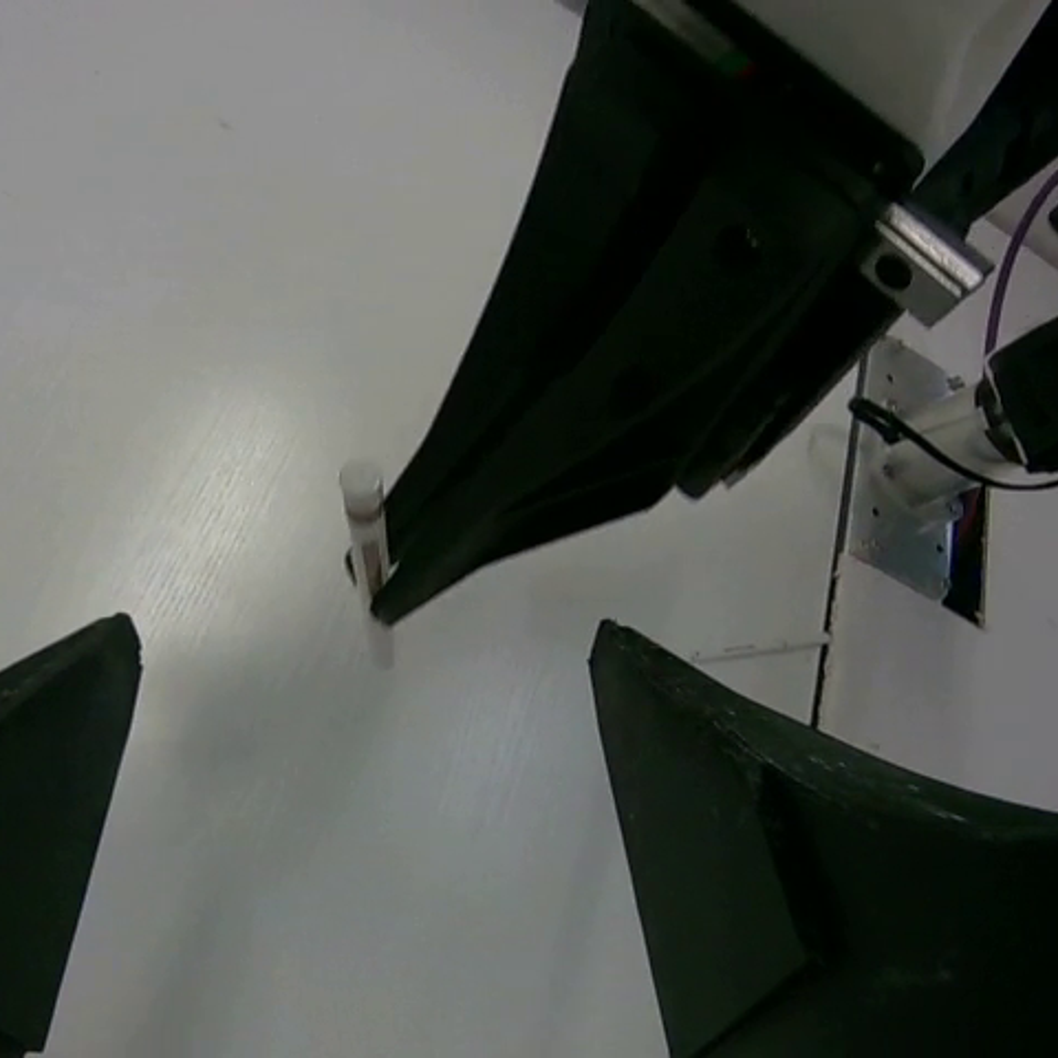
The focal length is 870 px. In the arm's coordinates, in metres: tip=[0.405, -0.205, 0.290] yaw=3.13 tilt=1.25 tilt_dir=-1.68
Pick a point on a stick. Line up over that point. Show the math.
Stick: pixel (366, 530)
Where the gripper would land: (210, 777)
Offset right in the image ≈ 0.011 m
Offset up in the image ≈ 0.035 m
Image right, in the arm's axes = (cos(yaw), sin(yaw)) = (cos(3.13), sin(3.13)) = (-1.000, 0.012)
Image up, in the arm's axes = (-sin(yaw), cos(yaw)) = (-0.012, -1.000)
Move = offset right × image right + offset up × image up = 0.011 × (-1.000, 0.012) + 0.035 × (-0.012, -1.000) = (-0.011, -0.035) m
Goal = tip + move = (0.405, -0.205) + (-0.011, -0.035) = (0.394, -0.240) m
Distance to move = √((-0.011)² + (-0.035)²) = 0.037 m
Lined up already (within 0.02 m)? 0.037 ≥ 0.02, so no
